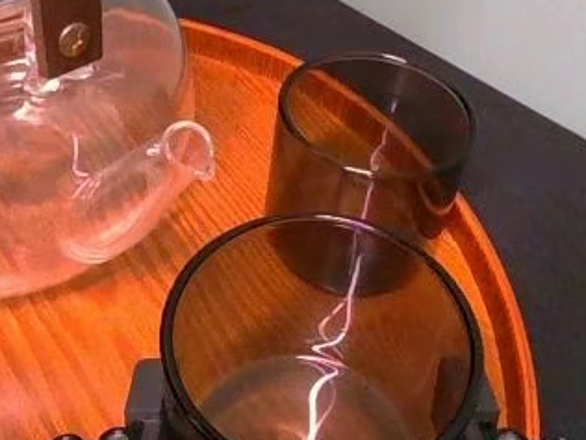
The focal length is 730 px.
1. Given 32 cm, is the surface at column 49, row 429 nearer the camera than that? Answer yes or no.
Yes
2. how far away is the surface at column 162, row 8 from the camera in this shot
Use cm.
25.0
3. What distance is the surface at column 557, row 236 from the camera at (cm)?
30.2
